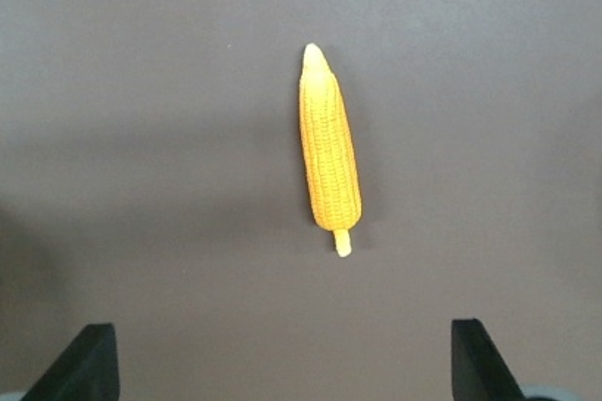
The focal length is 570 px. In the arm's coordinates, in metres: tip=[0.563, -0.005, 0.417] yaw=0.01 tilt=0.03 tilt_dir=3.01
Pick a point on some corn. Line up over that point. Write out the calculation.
Corn: pixel (325, 137)
Where the gripper would land: (320, 139)
Error right in the picture ≈ 0.005 m
Error up in the picture ≈ 0.002 m
Picture right, in the arm's axes = (cos(yaw), sin(yaw)) = (cos(0.01), sin(0.01)) = (1.000, 0.010)
Picture up, in the arm's axes = (-sin(yaw), cos(yaw)) = (-0.010, 1.000)
Move = error right · picture right + error up · picture up = 0.005 · (1.000, 0.010) + 0.002 · (-0.010, 1.000) = (0.005, 0.002) m
Goal = tip + move = (0.563, -0.005) + (0.005, 0.002) = (0.568, -0.003) m
Distance to move = √(0.005² + 0.002²) = 0.005 m
Lined up before the move (within 0.02 m)? 0.005 < 0.02, so yes
